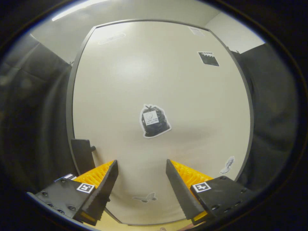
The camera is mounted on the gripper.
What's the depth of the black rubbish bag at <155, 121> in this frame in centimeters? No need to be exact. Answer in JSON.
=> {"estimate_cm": 15}
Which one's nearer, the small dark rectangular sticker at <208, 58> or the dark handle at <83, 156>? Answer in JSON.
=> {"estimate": "dark handle"}
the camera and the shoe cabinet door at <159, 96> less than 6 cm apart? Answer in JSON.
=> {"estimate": false}
